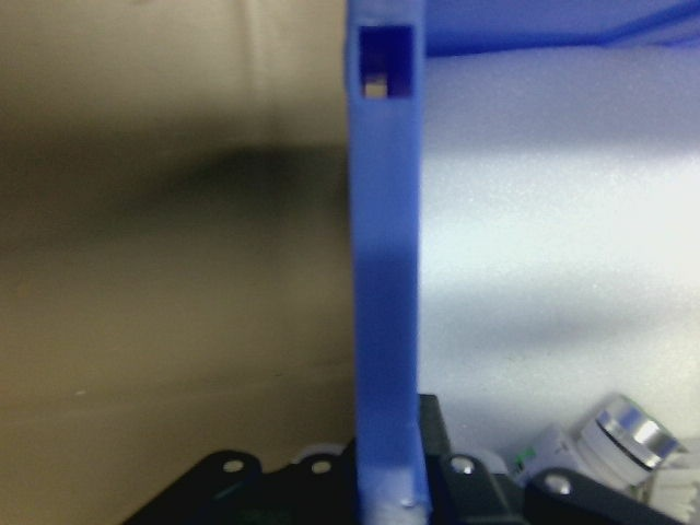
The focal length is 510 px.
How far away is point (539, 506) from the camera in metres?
0.097

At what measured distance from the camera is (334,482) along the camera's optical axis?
0.111 meters

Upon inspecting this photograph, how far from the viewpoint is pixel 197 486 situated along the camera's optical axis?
104 millimetres

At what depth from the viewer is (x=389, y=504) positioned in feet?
0.322

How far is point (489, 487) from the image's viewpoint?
0.103 m

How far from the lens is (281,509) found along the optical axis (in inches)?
3.87

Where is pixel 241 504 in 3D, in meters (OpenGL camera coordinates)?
(-0.023, -0.049, -0.103)

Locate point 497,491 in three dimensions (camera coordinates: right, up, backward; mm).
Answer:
(29, -46, -102)

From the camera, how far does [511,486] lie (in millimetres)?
108

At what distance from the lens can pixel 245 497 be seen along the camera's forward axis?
0.103 metres

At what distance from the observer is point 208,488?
10.5 cm
